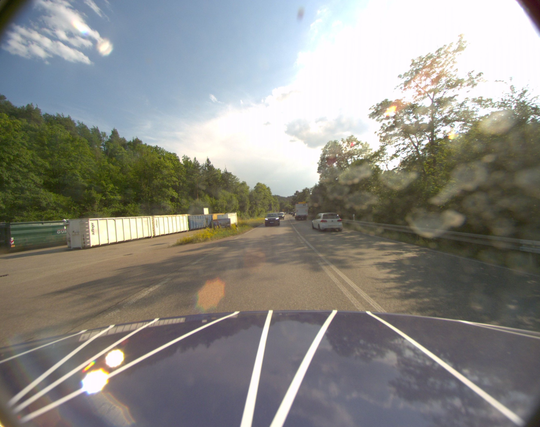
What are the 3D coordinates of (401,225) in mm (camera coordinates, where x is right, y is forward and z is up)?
(8084, 11760, -589)

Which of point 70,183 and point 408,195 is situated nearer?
point 408,195

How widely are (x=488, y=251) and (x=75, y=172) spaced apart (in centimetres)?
4867

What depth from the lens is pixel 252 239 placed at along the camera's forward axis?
12.2m

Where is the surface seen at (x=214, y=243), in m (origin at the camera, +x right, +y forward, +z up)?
(-3.58, 12.08, -1.78)

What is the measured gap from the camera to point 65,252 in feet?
50.6

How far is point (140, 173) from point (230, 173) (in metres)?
31.2

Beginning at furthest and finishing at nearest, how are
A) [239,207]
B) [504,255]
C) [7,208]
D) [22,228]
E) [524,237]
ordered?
[239,207] → [7,208] → [22,228] → [504,255] → [524,237]

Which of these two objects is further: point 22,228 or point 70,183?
point 70,183

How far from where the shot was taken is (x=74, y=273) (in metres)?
8.03

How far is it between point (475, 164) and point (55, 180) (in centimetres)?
4873

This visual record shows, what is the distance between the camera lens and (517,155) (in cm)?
572

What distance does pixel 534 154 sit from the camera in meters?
5.31

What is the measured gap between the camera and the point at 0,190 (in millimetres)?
24522

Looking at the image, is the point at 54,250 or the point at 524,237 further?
the point at 54,250

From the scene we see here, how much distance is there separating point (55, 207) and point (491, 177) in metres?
45.0

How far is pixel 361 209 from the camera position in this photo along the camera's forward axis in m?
19.2

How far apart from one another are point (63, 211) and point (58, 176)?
899 centimetres

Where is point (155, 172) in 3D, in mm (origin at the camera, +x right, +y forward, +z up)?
(-26547, 43608, 9810)

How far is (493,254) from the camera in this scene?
671 centimetres

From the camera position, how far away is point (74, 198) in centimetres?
3413

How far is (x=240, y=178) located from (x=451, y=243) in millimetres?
67949

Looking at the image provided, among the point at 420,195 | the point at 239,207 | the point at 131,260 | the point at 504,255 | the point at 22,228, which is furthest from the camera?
the point at 239,207
